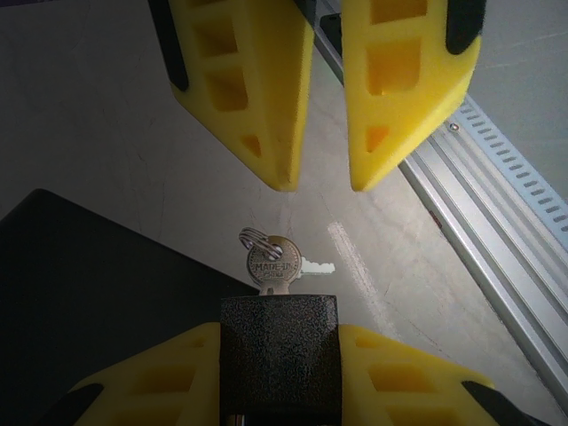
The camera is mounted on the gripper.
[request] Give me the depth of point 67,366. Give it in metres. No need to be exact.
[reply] Roughly 0.09 m.
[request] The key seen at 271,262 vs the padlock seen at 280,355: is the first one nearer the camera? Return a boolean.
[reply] False
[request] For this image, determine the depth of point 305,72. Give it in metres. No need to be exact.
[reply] Roughly 0.11 m.
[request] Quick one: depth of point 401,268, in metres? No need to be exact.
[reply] Roughly 0.31 m.
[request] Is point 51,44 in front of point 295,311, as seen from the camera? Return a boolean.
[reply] False
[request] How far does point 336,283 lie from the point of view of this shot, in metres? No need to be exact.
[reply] Roughly 0.29 m.
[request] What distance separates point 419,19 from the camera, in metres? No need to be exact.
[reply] Roughly 0.07 m.
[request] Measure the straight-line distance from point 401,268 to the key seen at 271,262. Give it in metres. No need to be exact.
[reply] Roughly 0.23 m.
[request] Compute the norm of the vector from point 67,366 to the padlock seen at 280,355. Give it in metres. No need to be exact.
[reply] Roughly 0.06 m.
